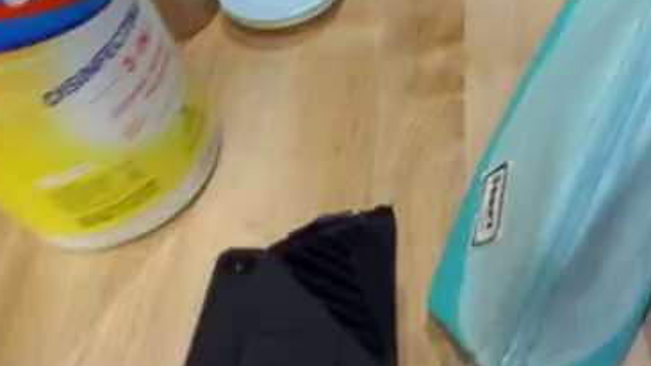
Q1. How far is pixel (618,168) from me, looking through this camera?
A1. 0.183 m

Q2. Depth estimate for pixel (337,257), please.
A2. 0.174 m

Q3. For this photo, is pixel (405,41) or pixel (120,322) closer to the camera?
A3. pixel (120,322)

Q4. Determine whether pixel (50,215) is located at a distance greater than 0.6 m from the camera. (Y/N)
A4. N

